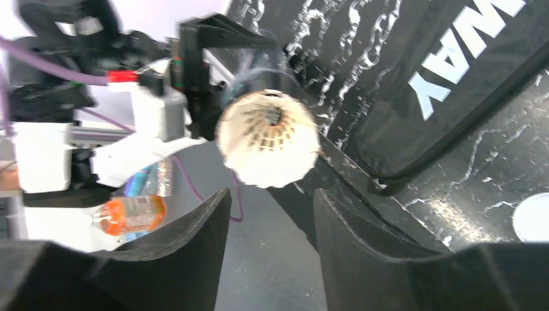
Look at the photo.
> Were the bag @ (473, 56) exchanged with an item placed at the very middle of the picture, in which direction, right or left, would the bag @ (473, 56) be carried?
left
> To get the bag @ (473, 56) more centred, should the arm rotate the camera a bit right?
yes
